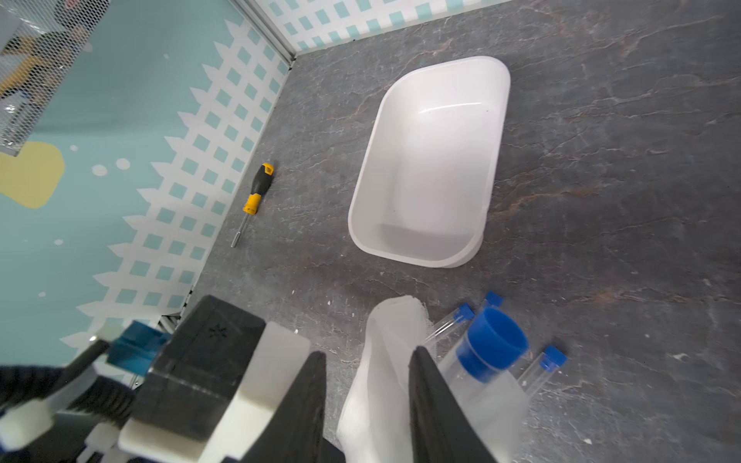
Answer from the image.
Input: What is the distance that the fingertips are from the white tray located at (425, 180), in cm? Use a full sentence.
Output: The Euclidean distance from the gripper fingertips to the white tray located at (425, 180) is 30.7 cm.
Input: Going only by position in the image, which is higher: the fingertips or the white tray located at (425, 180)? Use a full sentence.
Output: The white tray located at (425, 180) is higher in the image.
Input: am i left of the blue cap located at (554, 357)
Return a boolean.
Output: True
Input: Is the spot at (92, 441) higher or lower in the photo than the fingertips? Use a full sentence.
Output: The spot at (92, 441) is lower in the photo.
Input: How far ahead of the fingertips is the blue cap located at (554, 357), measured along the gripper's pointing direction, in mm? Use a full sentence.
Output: The axial distance from the jaws to the blue cap located at (554, 357) is 99 mm.
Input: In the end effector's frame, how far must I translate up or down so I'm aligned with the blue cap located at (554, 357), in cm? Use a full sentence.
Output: The TCP, moving up or down in the gripper's own frame to center on the blue cap located at (554, 357), needs to go 11.9 cm down.
